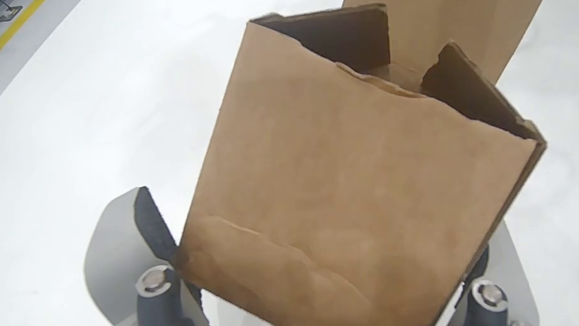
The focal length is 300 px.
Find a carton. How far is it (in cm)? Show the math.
Position in the image: (368, 157)
Opposite edges: (248, 24), (530, 171)
Apparent span = sqrt((530 - 248)^2 + (171 - 24)^2) = 318 px
Actual span: about 8.5 cm
Distance = focal length * actual span / apparent span = 300 * 8.5 / 318 = 8.0 cm
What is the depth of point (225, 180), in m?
0.09
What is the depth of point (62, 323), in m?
0.16
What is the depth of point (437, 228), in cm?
8.4
